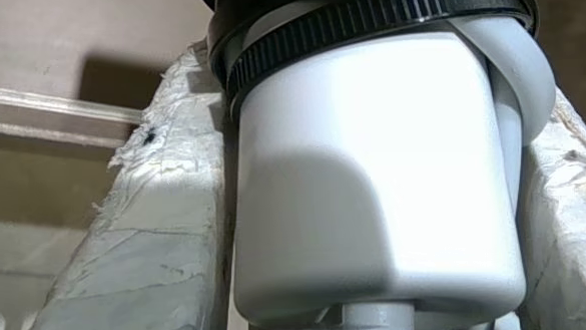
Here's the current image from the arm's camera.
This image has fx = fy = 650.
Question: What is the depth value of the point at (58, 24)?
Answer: 574 mm

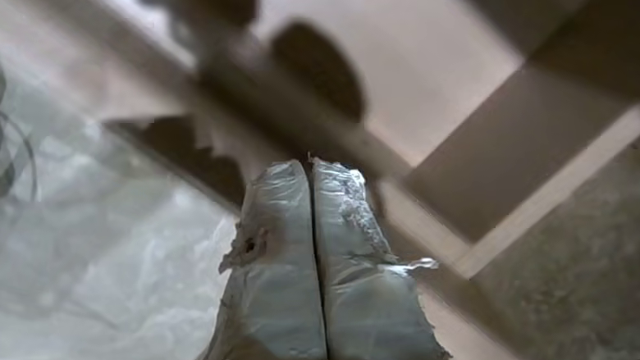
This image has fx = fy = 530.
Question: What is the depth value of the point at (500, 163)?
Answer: 354 mm

